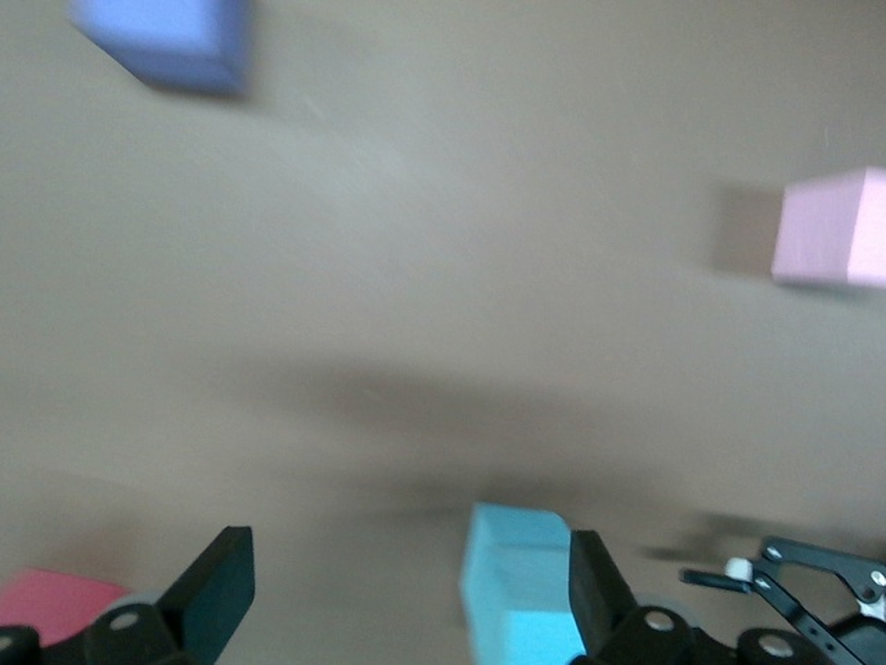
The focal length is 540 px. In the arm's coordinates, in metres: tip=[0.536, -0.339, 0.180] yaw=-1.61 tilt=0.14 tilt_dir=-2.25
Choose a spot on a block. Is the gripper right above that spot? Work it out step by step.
Block: pixel (832, 232)
Where the gripper would land: (399, 386)
Offset right in the picture: about 0.259 m
Offset up in the picture: about 0.093 m
Picture right, in the arm's axes = (cos(yaw), sin(yaw)) = (cos(-1.61), sin(-1.61)) = (-0.039, -0.999)
Picture up, in the arm's axes = (-sin(yaw), cos(yaw)) = (0.999, -0.039)
Move = offset right * picture right + offset up * picture up = 0.259 * (-0.039, -0.999) + 0.093 * (0.999, -0.039) = (0.083, -0.262) m
Goal = tip + move = (0.536, -0.339) + (0.083, -0.262) = (0.619, -0.601) m
Distance to move = sqrt(0.083^2 + (-0.262)^2) = 0.275 m
Lined up (within 0.02 m)? 0.275 >= 0.02, so no
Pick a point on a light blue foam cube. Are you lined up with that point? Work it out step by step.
Light blue foam cube: pixel (515, 575)
Where the gripper would land: (399, 386)
Offset right in the picture: about 0.056 m
Offset up in the picture: about -0.084 m
Picture right, in the arm's axes = (cos(yaw), sin(yaw)) = (cos(-1.61), sin(-1.61)) = (-0.039, -0.999)
Picture up, in the arm's axes = (-sin(yaw), cos(yaw)) = (0.999, -0.039)
Move = offset right * picture right + offset up * picture up = 0.056 * (-0.039, -0.999) + (-0.084) * (0.999, -0.039) = (-0.086, -0.053) m
Goal = tip + move = (0.536, -0.339) + (-0.086, -0.053) = (0.450, -0.392) m
Distance to move = sqrt((-0.086)^2 + (-0.053)^2) = 0.101 m
Lined up (within 0.02 m)? 0.101 >= 0.02, so no
